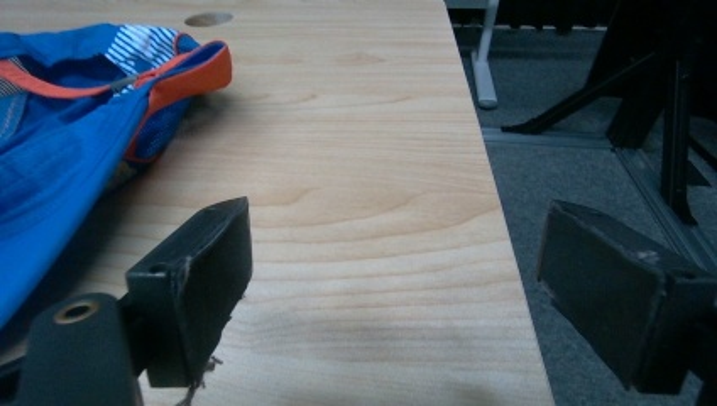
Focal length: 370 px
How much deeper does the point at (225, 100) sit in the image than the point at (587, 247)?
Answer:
Approx. 0.179 metres.
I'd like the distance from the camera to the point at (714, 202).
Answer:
Approx. 0.997 metres.
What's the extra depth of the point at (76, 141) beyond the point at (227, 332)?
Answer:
Approx. 0.030 metres.
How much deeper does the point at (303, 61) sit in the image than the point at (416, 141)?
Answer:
Approx. 0.084 metres.
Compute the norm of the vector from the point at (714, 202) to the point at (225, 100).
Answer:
Approx. 1.300 metres.
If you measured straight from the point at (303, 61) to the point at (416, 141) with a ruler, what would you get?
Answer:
Approx. 0.140 metres.
